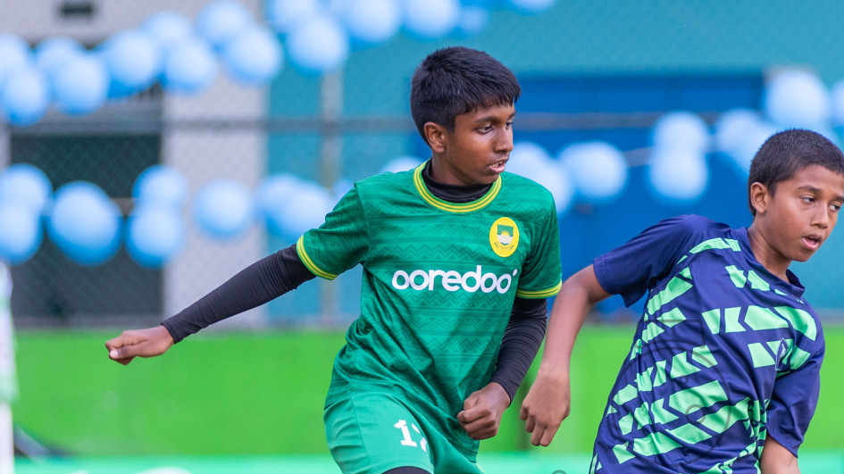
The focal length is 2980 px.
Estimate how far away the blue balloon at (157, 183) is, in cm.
2007.0
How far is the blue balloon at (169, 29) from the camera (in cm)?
1984.4
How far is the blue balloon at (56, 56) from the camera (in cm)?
1912.5
